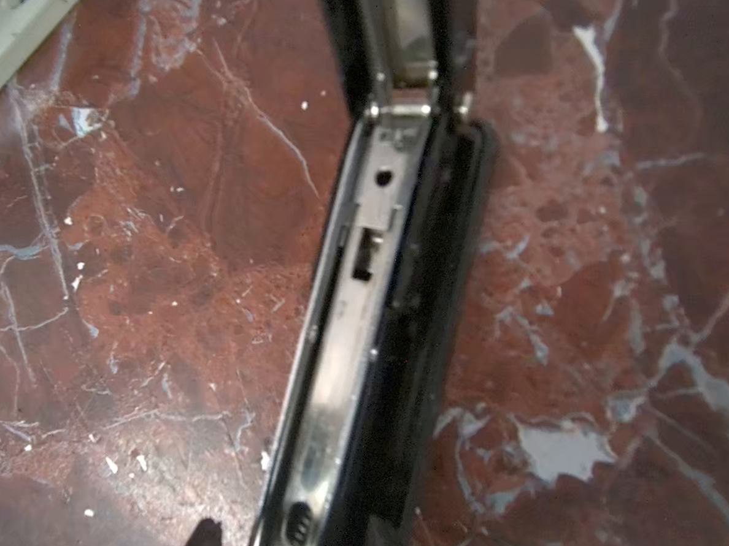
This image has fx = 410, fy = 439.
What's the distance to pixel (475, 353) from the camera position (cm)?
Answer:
12 centimeters
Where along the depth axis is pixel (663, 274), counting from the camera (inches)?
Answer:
5 inches
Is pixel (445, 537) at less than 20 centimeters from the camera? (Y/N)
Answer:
Y
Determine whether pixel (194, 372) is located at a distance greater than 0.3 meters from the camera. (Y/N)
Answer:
N
